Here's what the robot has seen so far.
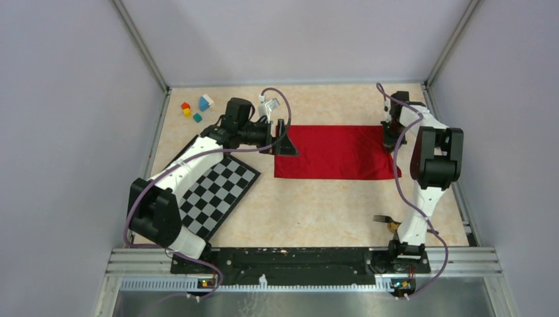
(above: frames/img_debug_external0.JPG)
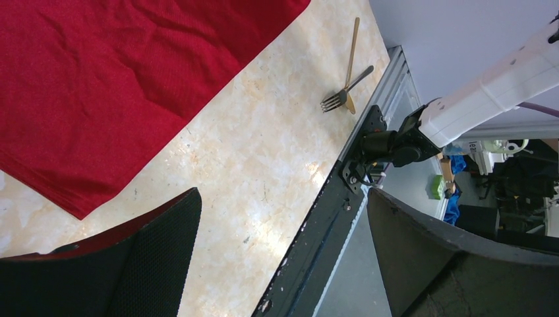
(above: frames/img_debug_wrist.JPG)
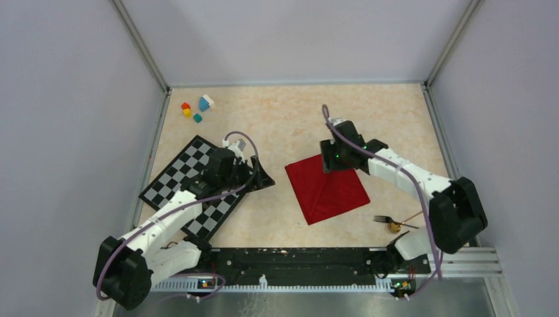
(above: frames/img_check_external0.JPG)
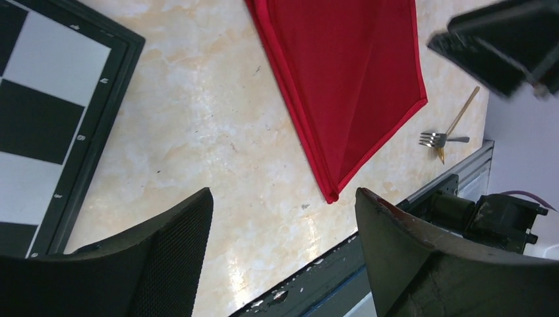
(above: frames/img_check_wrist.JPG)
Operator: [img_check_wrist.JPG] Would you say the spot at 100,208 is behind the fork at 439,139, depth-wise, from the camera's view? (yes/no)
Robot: No
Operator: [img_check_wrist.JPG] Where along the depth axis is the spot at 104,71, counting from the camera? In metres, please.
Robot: 0.163 m
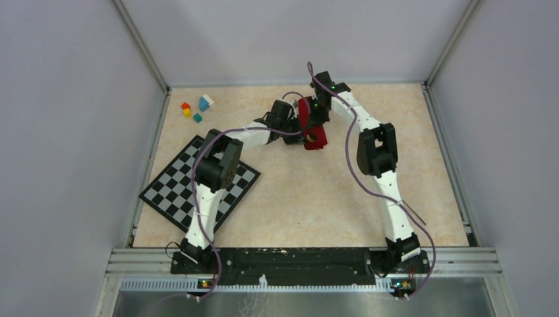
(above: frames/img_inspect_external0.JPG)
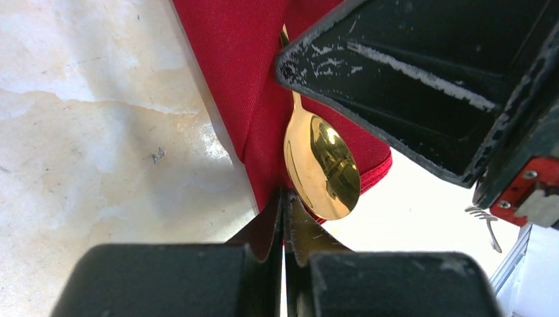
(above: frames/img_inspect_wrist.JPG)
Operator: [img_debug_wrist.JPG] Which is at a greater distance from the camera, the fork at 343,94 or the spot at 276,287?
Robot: The fork at 343,94
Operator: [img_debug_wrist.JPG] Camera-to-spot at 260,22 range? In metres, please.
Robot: 0.394 m
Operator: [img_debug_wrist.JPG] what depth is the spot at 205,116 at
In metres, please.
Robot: 0.335 m
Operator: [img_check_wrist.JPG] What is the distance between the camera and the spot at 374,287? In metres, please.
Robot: 0.119 m
